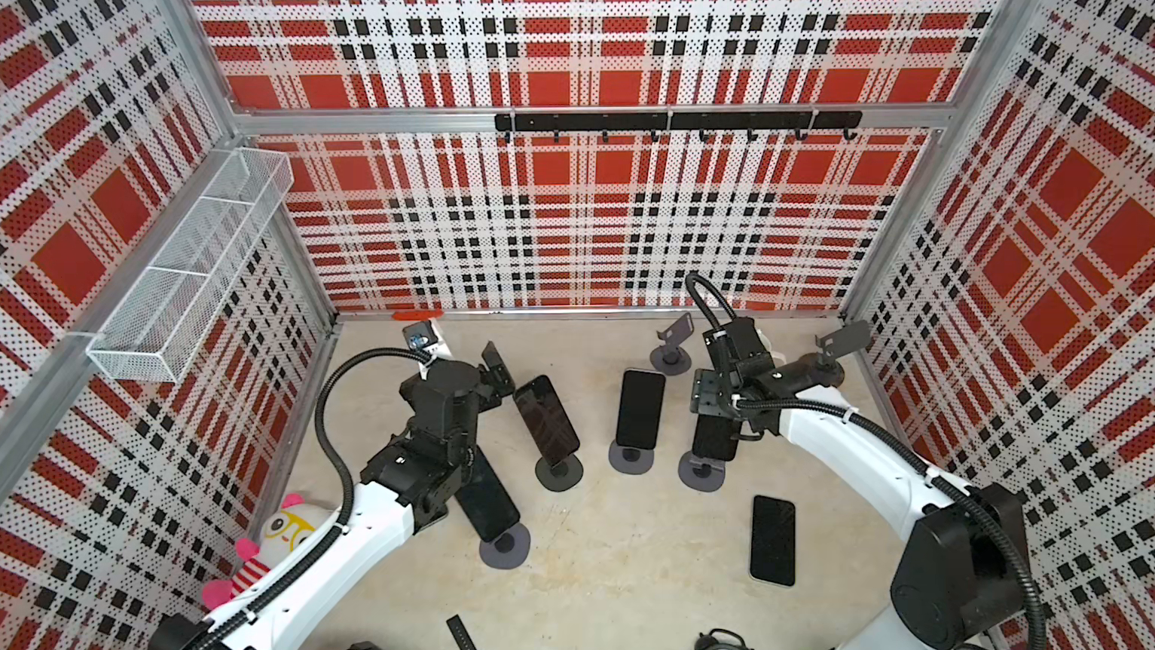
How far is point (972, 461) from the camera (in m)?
0.912
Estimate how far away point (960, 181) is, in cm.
93.1
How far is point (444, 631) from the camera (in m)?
0.824
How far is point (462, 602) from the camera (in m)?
0.849
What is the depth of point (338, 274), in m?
1.188
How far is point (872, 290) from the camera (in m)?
1.178
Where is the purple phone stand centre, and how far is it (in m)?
(670, 359), 1.143 m
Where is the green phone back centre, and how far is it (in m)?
(642, 391), 0.909 m
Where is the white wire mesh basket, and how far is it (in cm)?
(153, 333), 69.4 cm
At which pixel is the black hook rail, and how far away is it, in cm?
(799, 121), 89.9 cm
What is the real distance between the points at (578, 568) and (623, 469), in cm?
19.5
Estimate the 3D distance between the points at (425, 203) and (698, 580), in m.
0.834
